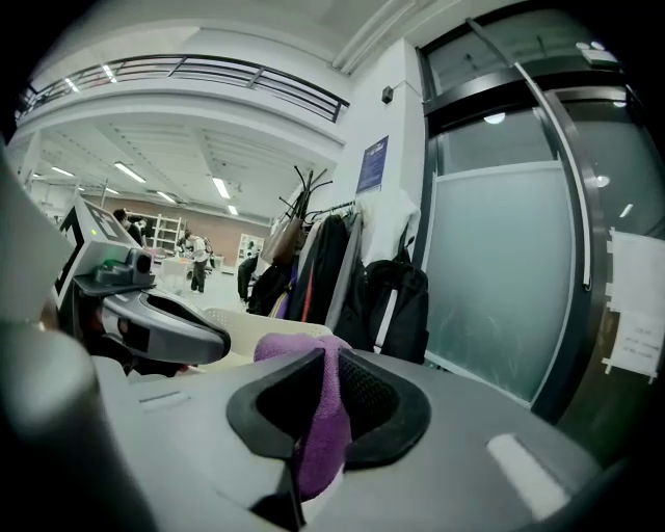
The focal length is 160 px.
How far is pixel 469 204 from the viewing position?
2.507 ft

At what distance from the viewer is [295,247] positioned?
930mm

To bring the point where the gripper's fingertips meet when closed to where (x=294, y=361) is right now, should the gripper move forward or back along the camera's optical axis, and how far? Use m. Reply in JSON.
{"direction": "back", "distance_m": 0.019}

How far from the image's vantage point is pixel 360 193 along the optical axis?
1175mm

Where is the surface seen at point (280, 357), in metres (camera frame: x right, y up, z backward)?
(-0.033, -0.055, -0.088)

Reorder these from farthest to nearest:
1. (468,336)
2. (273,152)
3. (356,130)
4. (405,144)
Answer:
(273,152), (356,130), (405,144), (468,336)

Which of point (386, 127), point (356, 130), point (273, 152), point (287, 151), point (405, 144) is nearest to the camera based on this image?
point (405, 144)

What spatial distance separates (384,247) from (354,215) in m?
0.277

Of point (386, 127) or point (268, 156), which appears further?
point (268, 156)

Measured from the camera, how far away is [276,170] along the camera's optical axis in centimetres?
256.5

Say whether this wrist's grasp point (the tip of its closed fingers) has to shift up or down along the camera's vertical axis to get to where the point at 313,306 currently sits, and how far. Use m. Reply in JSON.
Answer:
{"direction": "down", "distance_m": 0.139}

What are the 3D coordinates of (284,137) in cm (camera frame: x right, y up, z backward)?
(-53.2, 145.8, -139.6)

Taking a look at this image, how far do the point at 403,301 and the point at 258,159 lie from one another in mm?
3022

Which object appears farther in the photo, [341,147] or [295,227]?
[341,147]

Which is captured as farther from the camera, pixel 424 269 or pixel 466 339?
pixel 424 269

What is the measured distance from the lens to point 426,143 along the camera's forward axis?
0.935 m

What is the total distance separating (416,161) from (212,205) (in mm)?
5708

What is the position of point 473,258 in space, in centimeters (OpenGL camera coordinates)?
(81.1, 6.8, -73.0)

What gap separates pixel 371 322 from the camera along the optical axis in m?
0.532

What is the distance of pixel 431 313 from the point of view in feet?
2.965

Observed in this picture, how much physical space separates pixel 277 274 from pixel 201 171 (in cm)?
361.1

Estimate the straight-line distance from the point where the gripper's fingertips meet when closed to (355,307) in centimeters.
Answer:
42.8

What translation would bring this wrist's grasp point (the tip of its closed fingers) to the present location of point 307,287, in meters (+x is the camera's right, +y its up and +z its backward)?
(-0.131, -0.042, -0.738)

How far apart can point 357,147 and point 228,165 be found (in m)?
2.656

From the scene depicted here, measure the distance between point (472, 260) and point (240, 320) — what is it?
1137 mm

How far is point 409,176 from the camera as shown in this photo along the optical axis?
2.894 ft

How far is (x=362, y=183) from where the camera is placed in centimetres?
116.6
